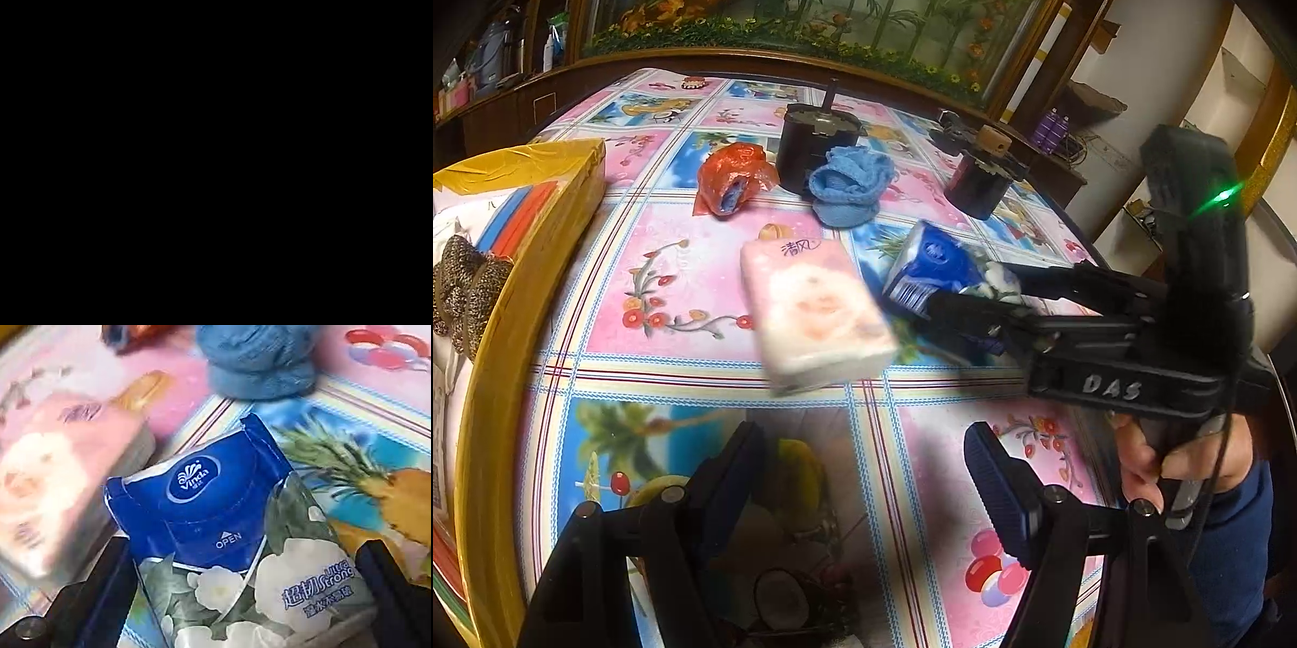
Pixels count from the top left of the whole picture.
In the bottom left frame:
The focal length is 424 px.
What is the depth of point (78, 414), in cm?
17.2
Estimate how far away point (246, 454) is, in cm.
12.9
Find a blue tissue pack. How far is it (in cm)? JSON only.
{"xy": [244, 564], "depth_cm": 10.8}
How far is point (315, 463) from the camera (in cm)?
17.8
